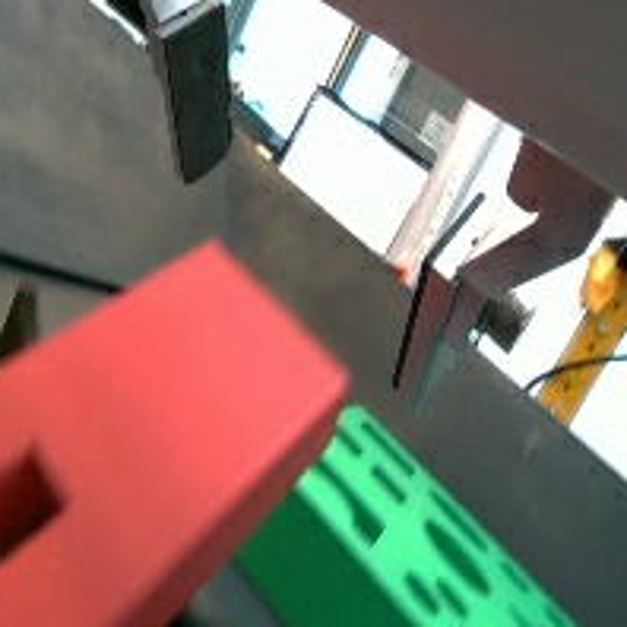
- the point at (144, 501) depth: 110 millimeters.
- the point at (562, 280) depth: 2579 millimeters.
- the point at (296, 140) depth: 2891 millimeters.
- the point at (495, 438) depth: 507 millimeters.
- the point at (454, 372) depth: 529 millimeters.
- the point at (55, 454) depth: 111 millimeters.
